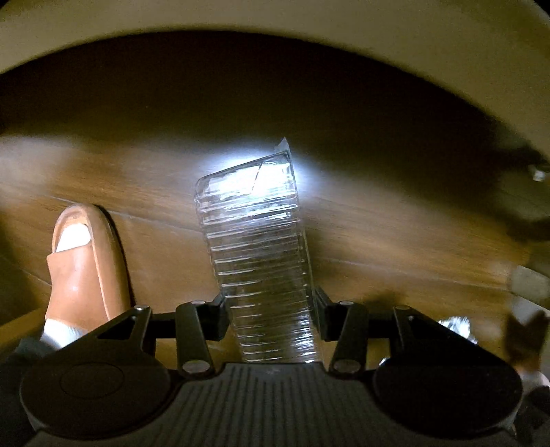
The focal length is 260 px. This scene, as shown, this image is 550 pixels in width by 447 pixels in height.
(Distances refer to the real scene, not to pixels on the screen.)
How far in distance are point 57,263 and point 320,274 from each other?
1.038 feet

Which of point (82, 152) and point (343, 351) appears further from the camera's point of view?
point (82, 152)

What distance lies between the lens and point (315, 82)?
0.771ft

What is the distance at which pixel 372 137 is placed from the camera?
249mm

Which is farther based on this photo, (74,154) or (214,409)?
(74,154)

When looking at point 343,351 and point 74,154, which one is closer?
point 343,351

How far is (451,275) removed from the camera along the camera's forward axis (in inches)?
11.24

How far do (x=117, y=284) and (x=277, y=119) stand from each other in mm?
252

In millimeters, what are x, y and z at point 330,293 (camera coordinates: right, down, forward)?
(66, 73, 283)

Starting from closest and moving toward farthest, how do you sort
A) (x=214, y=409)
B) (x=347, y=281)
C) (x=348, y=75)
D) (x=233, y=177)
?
(x=214, y=409)
(x=233, y=177)
(x=348, y=75)
(x=347, y=281)

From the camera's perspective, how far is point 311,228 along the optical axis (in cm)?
26.8

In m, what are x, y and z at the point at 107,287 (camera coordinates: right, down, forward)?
(-0.182, 0.064, 0.236)

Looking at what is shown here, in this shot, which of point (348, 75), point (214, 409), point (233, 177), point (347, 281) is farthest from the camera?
point (347, 281)

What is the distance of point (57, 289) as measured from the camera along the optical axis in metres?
0.212

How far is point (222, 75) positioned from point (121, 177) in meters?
0.160

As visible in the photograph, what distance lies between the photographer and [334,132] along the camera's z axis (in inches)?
9.79

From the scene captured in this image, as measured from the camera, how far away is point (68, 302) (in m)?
0.212

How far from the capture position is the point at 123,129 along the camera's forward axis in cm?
24.3

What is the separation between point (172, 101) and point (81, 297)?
0.239 m

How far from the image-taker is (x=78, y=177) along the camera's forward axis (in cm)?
25.2

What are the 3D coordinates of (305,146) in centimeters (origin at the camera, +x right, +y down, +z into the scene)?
(3.3, -8.4, 25.2)

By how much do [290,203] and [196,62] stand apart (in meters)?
0.225
